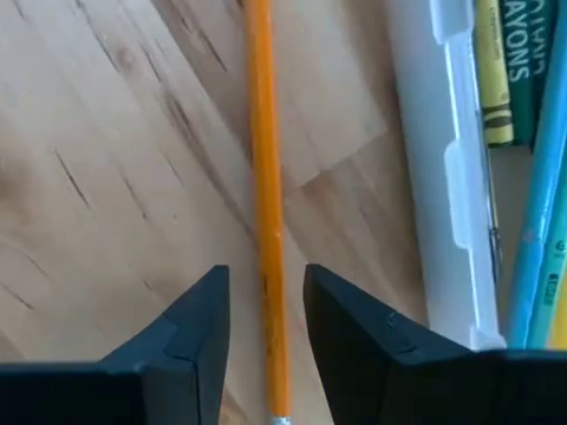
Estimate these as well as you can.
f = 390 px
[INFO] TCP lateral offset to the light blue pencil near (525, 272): 7.8cm to the right.
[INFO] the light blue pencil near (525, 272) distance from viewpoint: 11.3cm.
